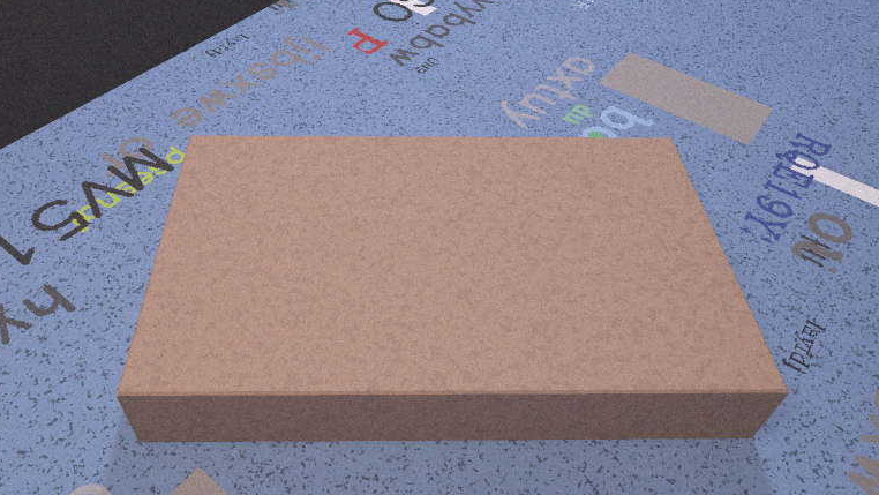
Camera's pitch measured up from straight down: 42 deg
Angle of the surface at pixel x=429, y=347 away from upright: 90 deg
